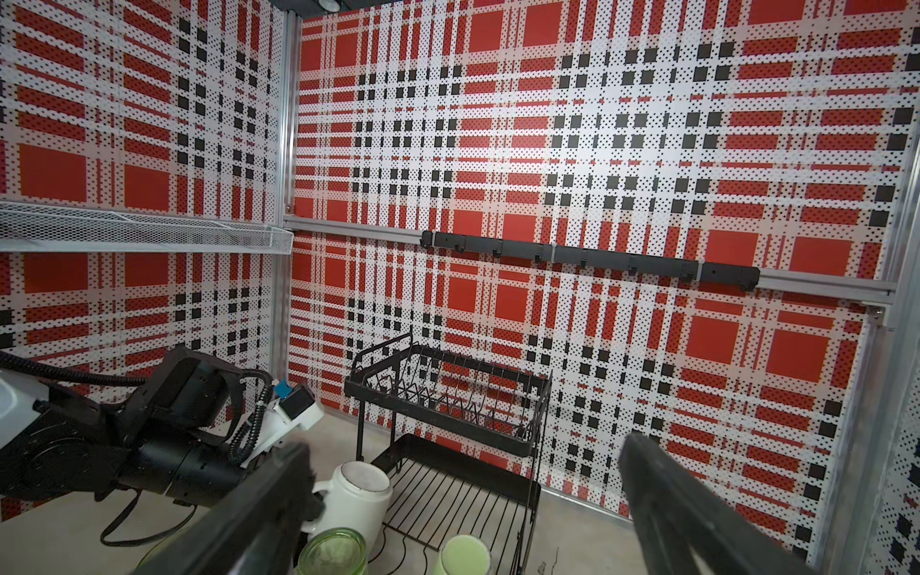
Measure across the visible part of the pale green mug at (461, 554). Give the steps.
True size ≈ 5.7 cm
Endpoints: (438, 554), (490, 554)
Size in pixels = 490 − 438 = 52 px
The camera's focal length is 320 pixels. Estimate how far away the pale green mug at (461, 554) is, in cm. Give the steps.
Distance from the camera = focal length × true size / size in pixels = 320 × 5.7 / 52 = 35.1 cm
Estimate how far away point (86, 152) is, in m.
0.538
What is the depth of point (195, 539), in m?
0.064
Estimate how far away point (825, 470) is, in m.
0.511
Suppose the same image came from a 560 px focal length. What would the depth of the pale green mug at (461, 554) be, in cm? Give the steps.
Distance from the camera = focal length × true size / size in pixels = 560 × 5.7 / 52 = 61.4 cm
